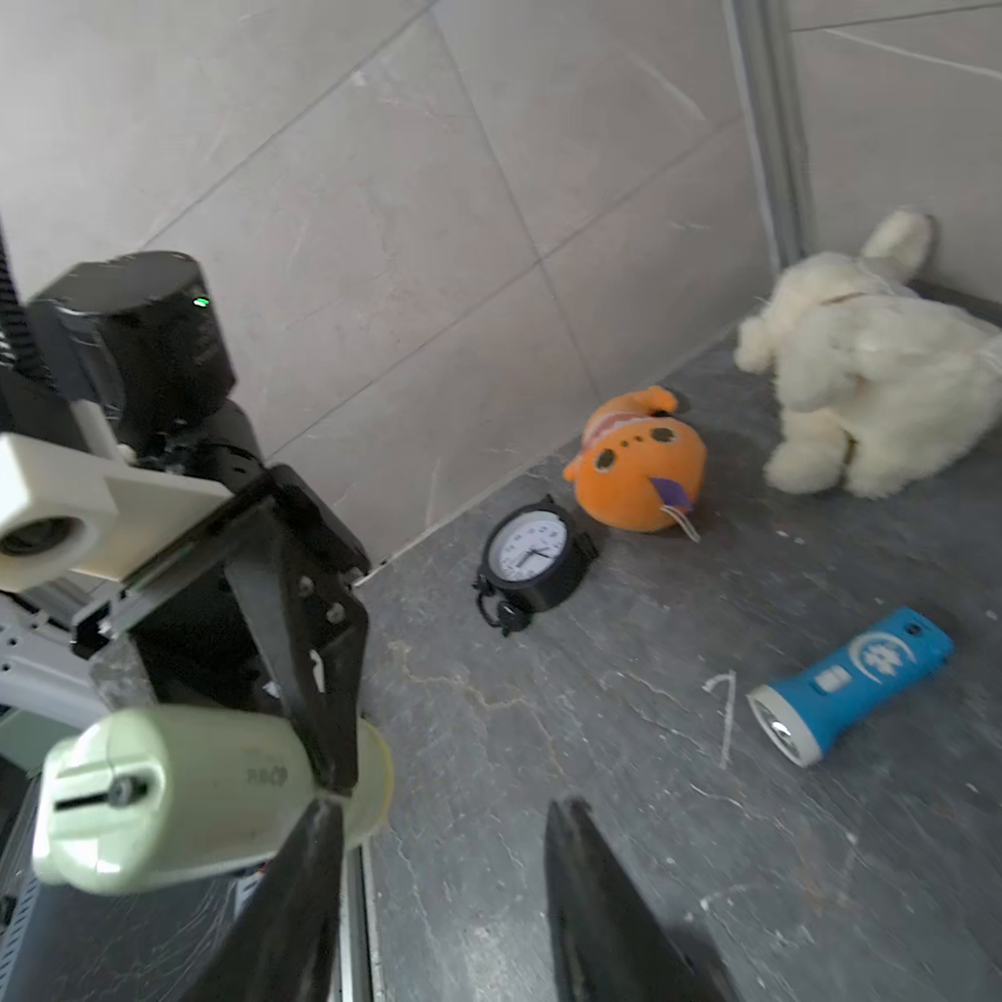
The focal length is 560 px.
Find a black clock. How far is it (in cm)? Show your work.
Pixel: (538, 554)
Opposite edges: (494, 530), (559, 603)
Size in the image = sqrt((559 - 494)^2 + (603 - 530)^2) = 98 px
True size ≈ 10.5 cm
Depth = focal length * true size / size in the image = 560 * 10.5 / 98 = 60.0 cm
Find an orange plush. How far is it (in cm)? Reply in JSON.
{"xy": [632, 474], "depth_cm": 48.9}
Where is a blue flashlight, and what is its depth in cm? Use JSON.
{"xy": [805, 707], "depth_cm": 34.5}
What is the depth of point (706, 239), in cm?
68.5
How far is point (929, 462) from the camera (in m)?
0.421
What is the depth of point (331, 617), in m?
0.205
